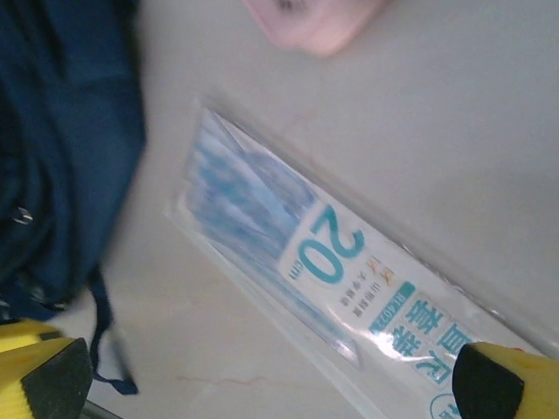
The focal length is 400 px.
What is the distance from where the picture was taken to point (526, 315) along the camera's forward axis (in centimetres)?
14.2

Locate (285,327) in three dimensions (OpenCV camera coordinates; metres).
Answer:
(0.003, 0.064, 0.216)

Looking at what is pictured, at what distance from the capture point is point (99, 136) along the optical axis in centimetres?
25.0

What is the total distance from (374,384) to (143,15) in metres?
0.245

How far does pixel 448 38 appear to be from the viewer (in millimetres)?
142

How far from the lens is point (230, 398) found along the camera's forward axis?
0.844 ft

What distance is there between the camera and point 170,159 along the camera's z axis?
0.826ft

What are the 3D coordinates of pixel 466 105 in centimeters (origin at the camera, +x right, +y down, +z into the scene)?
(6.6, -3.7, 14.2)

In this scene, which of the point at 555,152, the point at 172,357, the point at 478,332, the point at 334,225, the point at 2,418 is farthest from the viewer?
the point at 172,357

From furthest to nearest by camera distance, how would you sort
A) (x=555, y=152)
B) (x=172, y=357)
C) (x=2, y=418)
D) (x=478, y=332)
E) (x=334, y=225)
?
(x=172, y=357) → (x=334, y=225) → (x=478, y=332) → (x=555, y=152) → (x=2, y=418)

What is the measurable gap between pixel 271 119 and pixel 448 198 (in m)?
0.091

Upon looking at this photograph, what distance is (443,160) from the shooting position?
5.94 inches

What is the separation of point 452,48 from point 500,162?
0.043 m

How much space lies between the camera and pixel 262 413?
0.241 m

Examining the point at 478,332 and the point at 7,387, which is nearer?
the point at 7,387

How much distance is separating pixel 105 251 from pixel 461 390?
0.994 ft

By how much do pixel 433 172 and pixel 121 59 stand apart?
0.625 ft

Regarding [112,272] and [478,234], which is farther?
[112,272]

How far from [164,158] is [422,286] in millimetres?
173

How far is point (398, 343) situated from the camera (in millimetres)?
175

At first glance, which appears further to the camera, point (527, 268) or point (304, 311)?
point (304, 311)

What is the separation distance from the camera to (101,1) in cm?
22.3

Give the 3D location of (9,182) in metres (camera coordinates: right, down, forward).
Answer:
(-0.180, -0.018, 0.259)
